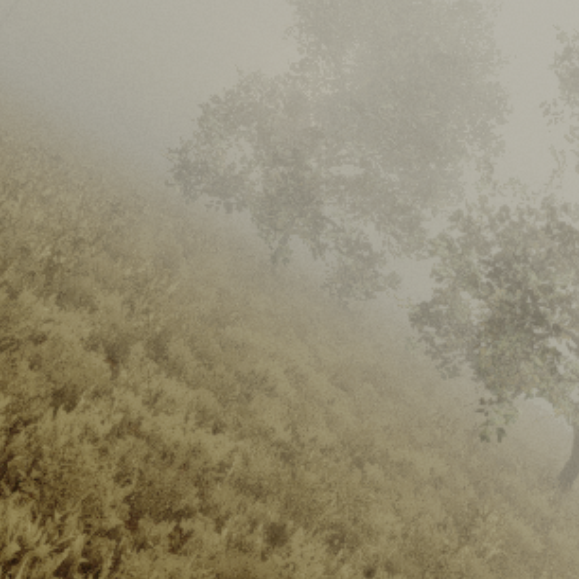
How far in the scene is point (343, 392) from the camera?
40.6 feet

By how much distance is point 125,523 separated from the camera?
18.9 feet

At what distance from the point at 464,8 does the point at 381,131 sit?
6670mm

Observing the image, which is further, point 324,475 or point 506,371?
point 506,371

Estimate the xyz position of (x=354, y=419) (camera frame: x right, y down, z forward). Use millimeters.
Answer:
(1250, 2232, 11431)

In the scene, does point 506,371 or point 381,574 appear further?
point 506,371

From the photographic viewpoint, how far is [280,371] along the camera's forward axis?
10640 millimetres

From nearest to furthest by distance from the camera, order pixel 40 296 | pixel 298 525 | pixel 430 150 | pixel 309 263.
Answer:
1. pixel 298 525
2. pixel 40 296
3. pixel 430 150
4. pixel 309 263

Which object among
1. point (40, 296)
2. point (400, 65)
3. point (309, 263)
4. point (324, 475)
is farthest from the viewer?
point (309, 263)

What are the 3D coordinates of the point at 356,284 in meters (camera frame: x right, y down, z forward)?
(2.74, -0.29, 23.99)

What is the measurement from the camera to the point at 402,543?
24.2ft

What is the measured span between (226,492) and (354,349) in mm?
10425

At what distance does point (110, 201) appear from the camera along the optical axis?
17.1 metres

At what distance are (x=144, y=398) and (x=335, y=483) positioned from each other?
96.7 inches

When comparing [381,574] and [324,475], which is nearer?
[381,574]

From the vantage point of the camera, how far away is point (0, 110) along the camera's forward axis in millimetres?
24677

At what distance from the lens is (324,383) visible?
11226 millimetres

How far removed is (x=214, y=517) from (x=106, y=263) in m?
5.70

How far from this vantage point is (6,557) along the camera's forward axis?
408 cm

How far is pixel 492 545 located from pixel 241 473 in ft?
11.9

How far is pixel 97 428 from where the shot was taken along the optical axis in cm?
601

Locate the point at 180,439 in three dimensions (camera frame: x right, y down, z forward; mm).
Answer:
(-952, 1324, 6164)
